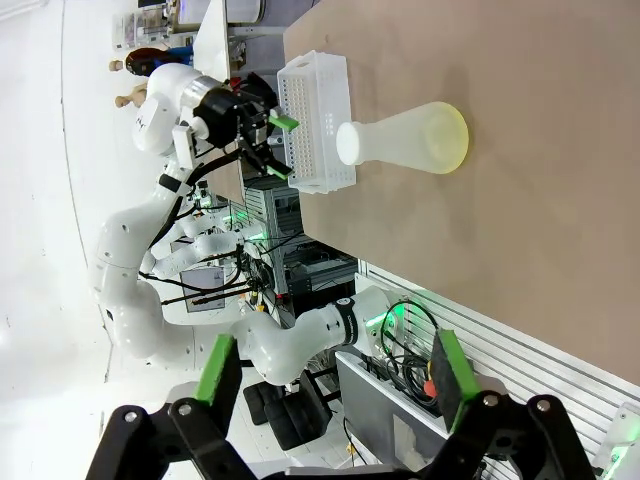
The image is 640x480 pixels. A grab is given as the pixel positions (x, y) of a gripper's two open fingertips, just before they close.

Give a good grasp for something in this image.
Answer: [[365, 169], [386, 108]]

